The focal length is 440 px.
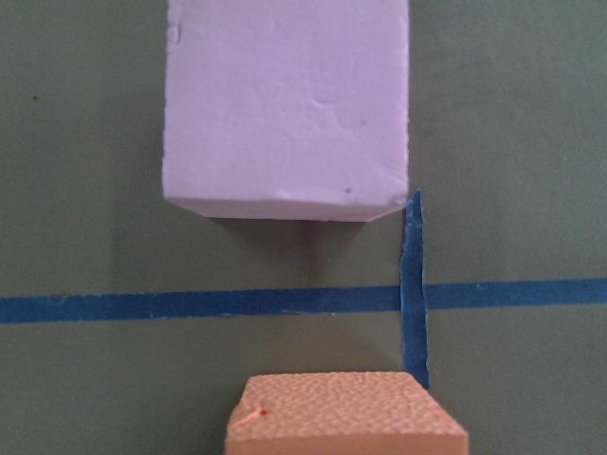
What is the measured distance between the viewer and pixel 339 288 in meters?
0.170

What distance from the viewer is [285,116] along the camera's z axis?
4.41 inches

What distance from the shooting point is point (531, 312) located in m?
0.172

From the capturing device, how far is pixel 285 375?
16.5 cm

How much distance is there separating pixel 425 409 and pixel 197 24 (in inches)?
4.79

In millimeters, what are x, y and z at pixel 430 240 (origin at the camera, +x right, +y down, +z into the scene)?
(50, 4, 172)

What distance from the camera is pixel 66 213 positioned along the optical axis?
16.7 cm

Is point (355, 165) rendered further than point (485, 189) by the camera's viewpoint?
No

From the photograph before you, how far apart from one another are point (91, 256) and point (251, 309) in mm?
64

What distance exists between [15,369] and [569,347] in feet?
0.695

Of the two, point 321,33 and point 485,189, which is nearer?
point 321,33

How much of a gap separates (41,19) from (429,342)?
0.645ft

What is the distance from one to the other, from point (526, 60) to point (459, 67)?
2.8 cm

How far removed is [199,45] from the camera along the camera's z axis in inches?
4.40

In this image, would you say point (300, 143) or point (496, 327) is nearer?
point (300, 143)

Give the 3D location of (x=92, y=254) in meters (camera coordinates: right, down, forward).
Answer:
(-0.080, 0.010, 0.167)

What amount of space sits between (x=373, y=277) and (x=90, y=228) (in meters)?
0.110

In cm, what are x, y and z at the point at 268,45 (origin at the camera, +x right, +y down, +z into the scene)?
(-0.9, -4.7, 11.3)

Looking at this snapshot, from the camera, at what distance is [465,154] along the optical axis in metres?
0.175

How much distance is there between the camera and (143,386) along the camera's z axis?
0.165m

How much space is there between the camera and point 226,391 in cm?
16.6
